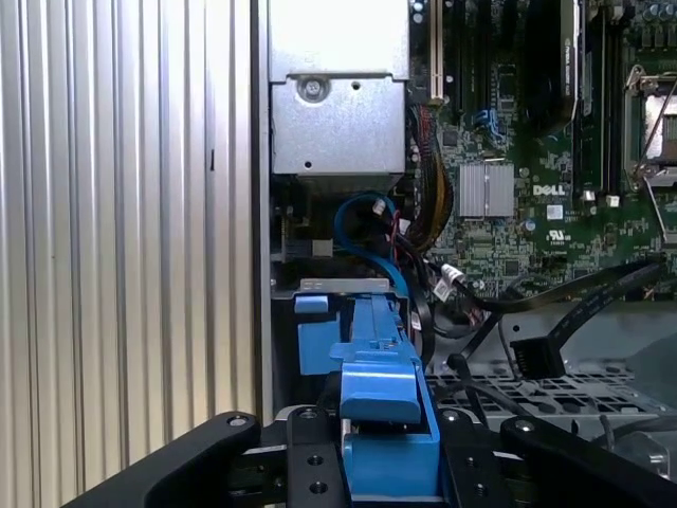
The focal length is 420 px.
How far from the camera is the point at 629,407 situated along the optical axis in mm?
276

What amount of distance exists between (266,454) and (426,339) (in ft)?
0.516

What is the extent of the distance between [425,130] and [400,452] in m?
0.212

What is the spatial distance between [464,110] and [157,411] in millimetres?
364

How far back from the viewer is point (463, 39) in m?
0.330

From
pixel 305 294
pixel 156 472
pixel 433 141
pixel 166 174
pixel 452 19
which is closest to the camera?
pixel 156 472

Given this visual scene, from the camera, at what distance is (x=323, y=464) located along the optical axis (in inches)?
3.45

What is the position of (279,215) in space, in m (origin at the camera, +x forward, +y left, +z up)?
(0.220, 0.031, 0.023)

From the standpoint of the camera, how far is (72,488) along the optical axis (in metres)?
0.365

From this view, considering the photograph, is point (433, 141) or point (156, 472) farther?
point (433, 141)

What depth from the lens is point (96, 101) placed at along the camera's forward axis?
358 mm

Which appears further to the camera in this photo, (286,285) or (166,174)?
(166,174)

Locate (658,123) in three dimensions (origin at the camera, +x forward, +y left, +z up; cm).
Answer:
(33.4, -25.8, 10.9)

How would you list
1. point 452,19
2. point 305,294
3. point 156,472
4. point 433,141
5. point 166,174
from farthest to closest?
point 166,174
point 452,19
point 433,141
point 305,294
point 156,472

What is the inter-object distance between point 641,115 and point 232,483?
1.299 ft

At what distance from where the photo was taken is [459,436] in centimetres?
10.3

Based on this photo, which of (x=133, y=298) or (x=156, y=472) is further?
(x=133, y=298)

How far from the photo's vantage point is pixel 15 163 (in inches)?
14.11

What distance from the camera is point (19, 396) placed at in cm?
36.3

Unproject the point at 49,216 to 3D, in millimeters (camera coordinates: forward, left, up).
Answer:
(359, 252, 37)

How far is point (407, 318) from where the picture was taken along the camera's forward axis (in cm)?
23.0

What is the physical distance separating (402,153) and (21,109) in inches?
13.92

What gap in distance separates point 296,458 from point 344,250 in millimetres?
185
